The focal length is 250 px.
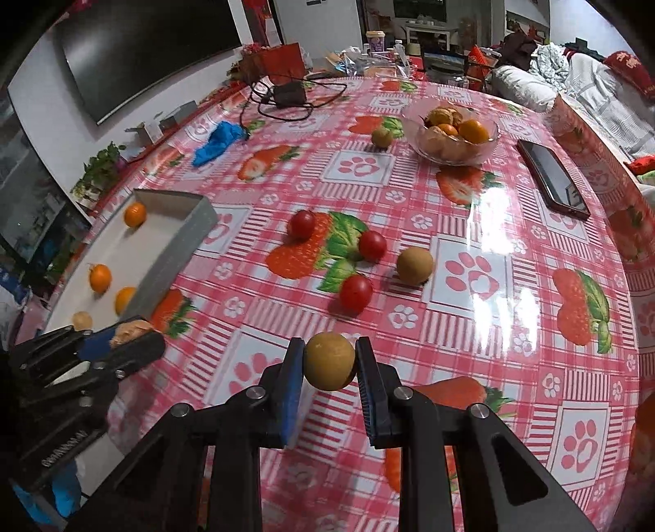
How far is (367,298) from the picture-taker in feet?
0.532

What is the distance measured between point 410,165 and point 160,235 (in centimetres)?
30.7

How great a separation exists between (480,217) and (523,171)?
139 mm

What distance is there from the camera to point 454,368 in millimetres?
141

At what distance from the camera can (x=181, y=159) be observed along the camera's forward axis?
0.374 meters

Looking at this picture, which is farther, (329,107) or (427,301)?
(329,107)

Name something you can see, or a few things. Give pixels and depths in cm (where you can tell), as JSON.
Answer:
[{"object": "round brown-green fruit", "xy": [328, 361], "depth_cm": 9.9}, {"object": "black phone", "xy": [550, 178]}, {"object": "blue cloth", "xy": [217, 142], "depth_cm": 35.8}, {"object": "loose brown fruit", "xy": [414, 266], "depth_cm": 16.2}]

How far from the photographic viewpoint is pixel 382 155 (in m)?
0.271

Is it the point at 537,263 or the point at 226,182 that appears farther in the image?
the point at 226,182

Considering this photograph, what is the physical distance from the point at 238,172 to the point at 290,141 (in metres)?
0.089

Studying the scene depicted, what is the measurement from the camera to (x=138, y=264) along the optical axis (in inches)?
9.32

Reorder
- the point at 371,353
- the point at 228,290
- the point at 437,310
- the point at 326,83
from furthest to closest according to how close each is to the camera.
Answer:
the point at 326,83, the point at 228,290, the point at 437,310, the point at 371,353

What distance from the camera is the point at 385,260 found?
19.2 centimetres

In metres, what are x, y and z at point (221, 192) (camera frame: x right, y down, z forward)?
(-0.136, -0.110, 0.283)

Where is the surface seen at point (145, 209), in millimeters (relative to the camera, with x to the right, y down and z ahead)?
(-278, -107, 297)

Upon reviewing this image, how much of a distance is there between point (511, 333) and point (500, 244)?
82mm

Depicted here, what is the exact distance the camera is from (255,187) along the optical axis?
271 mm

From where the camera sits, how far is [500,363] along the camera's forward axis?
0.443 feet
